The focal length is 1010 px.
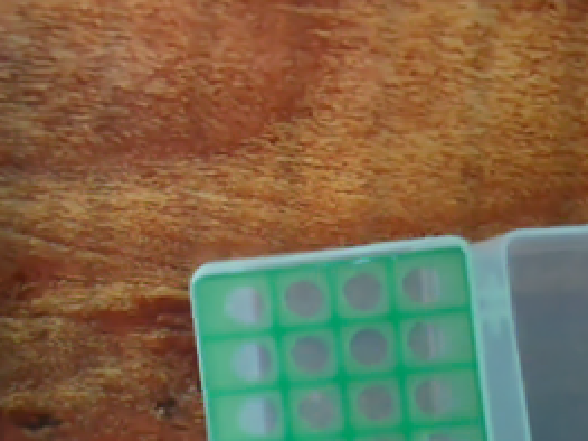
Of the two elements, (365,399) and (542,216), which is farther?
(542,216)

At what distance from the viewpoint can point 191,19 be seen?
443mm

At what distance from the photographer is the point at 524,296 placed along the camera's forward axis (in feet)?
1.404

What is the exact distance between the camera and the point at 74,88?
17.55 inches

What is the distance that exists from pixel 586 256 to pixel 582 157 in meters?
0.043

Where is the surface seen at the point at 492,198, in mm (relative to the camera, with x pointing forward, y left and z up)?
(433, -86, 10)

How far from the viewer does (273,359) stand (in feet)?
0.993

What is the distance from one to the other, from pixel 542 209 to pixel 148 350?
18.1cm

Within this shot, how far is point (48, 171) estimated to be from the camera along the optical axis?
446 mm

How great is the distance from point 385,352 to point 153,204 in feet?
0.571

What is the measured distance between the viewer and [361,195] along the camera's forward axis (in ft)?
1.431

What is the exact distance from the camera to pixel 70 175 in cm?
44.5

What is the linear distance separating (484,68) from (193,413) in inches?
7.68

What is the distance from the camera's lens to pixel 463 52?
1.427ft

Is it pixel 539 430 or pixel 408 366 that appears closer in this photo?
pixel 408 366

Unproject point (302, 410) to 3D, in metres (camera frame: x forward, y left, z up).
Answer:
(0.302, -0.003, -0.057)

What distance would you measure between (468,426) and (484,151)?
167 mm

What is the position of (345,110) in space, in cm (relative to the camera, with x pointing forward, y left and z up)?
(43.8, -2.2, 4.7)

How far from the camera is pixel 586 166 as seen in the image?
1.411 feet

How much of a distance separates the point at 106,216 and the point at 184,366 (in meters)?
0.073

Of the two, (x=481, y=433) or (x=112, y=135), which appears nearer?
(x=481, y=433)
